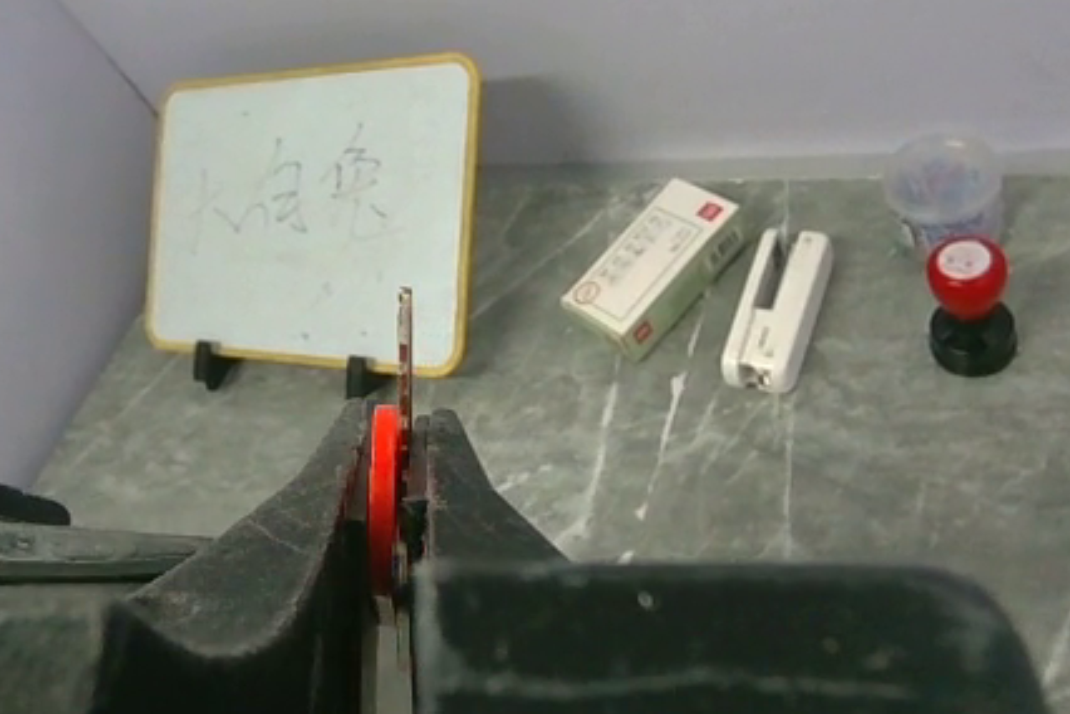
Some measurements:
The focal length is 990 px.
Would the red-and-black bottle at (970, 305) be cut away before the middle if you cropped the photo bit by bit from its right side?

yes

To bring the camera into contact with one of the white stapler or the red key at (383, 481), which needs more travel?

the white stapler

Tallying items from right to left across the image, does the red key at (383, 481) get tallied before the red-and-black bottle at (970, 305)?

no

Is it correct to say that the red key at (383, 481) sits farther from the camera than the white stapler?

no

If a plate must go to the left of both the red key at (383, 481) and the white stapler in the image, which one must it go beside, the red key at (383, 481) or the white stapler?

the red key

